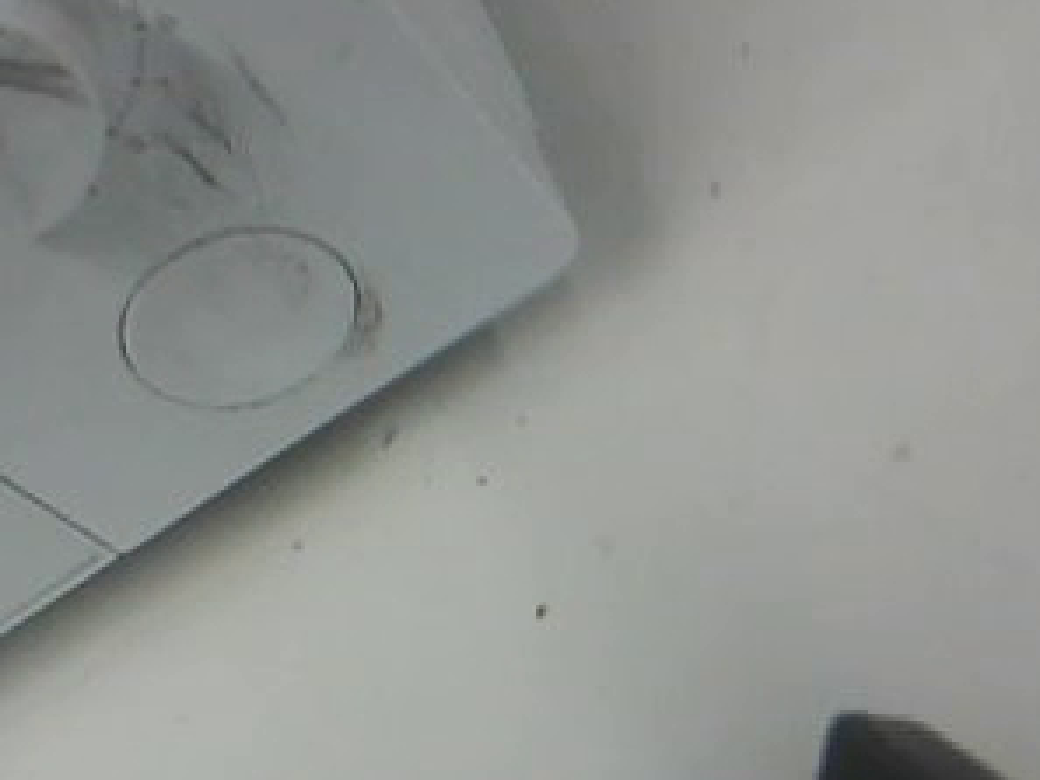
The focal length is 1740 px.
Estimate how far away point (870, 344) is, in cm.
24.8
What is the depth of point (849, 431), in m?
0.242
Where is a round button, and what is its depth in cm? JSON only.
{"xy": [243, 320], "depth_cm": 25.4}
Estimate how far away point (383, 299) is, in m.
0.258
